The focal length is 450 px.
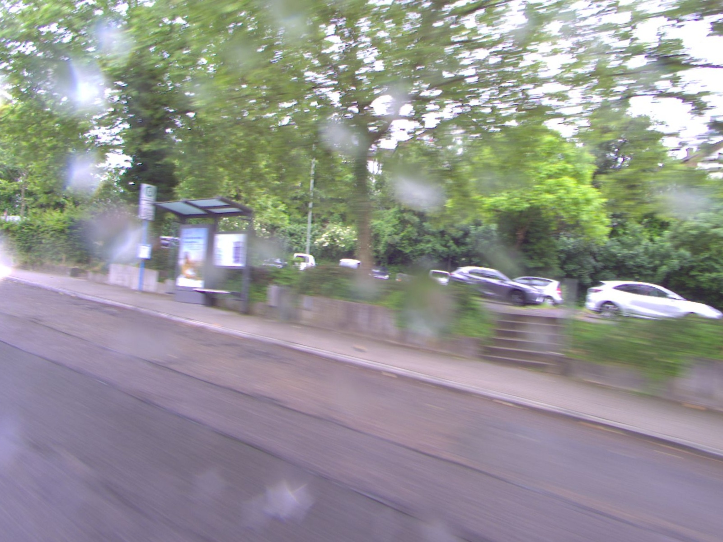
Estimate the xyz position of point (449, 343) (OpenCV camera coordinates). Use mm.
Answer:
(1862, 1472, 9314)

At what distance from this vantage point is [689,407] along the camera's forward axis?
6638 millimetres

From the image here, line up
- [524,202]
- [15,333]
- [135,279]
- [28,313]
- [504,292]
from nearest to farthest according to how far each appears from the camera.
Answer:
[15,333] → [28,313] → [135,279] → [504,292] → [524,202]

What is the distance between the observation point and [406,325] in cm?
990

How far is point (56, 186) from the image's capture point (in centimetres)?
1820

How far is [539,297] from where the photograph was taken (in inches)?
747

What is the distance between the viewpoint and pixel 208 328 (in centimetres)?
1033

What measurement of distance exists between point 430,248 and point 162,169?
25.4 metres

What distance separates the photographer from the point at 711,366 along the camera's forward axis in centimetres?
674

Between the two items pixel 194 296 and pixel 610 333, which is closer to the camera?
pixel 610 333

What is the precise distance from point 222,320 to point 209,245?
10.1 feet

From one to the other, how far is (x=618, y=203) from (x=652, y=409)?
7.74m

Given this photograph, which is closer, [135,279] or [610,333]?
[610,333]

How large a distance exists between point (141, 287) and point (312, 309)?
7.15 m

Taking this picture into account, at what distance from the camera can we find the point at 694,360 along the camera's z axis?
270 inches

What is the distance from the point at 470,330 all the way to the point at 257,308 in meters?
6.23

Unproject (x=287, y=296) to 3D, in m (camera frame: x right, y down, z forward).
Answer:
(-1.97, 0.66, 12.15)

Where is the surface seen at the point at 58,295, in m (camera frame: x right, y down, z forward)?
(-9.15, 0.72, 14.01)

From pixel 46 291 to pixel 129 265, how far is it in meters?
2.75

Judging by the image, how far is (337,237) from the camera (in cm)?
4001

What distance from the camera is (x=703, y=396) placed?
22.2 ft

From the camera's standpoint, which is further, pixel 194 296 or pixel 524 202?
pixel 524 202

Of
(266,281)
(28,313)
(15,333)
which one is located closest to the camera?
(15,333)
